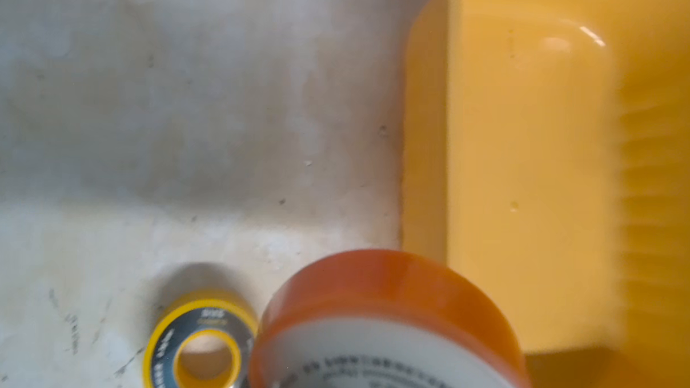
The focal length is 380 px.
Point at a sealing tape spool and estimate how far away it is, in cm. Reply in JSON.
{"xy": [381, 328], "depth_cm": 6.8}
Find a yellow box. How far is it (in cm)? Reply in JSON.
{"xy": [586, 174], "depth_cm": 22.9}
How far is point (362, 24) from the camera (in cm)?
21.4
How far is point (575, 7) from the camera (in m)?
0.212
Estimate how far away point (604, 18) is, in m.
0.211
